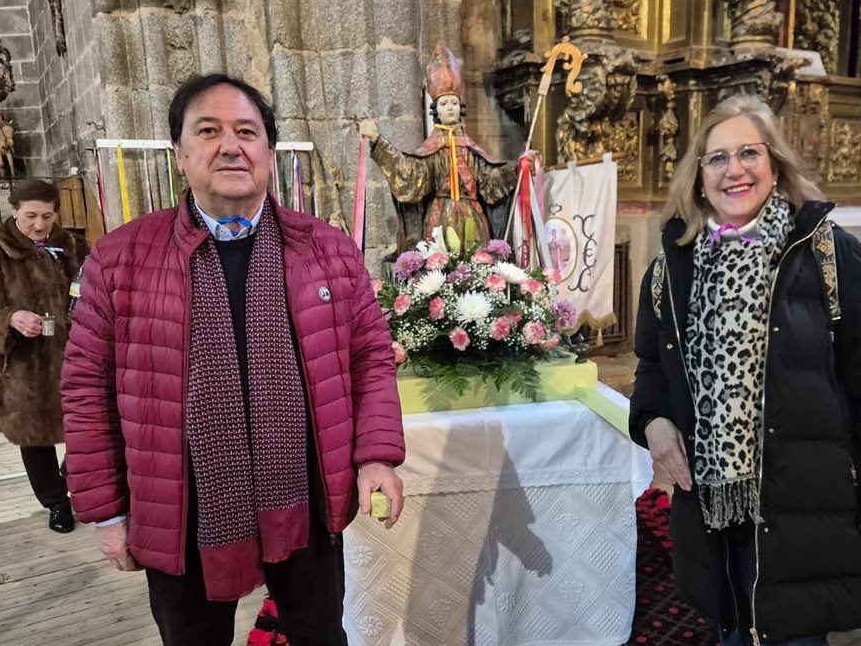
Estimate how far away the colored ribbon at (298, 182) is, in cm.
428.1
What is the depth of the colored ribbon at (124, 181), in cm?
362.6
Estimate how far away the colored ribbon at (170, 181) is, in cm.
428.9
